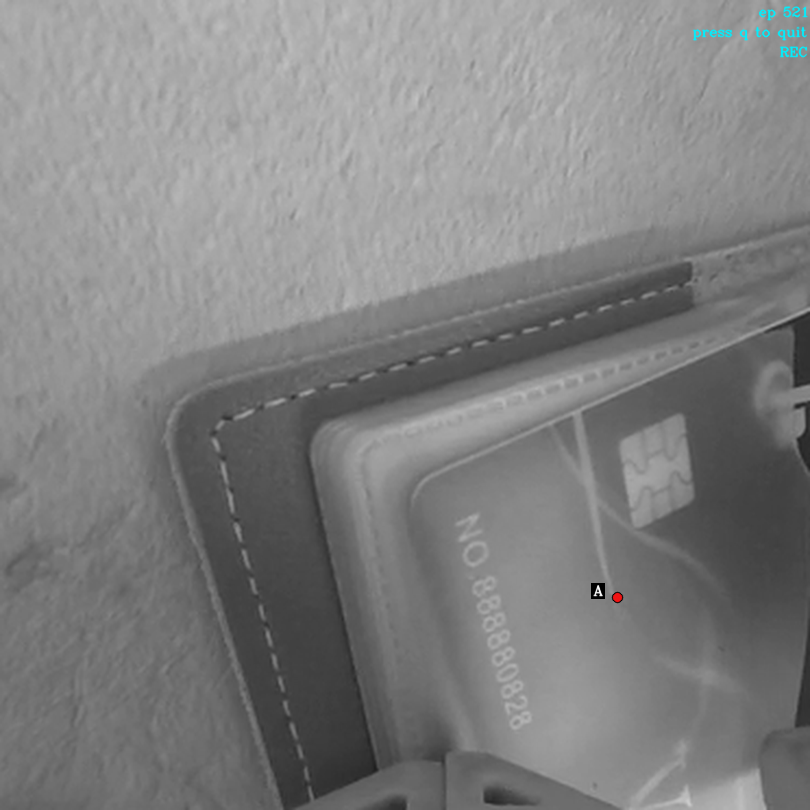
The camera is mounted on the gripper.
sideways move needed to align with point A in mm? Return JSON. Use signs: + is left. {"left_mm": -19}
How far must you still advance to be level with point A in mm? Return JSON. {"estimate_mm": 9}
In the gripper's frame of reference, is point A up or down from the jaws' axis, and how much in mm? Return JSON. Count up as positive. {"up_mm": 20}
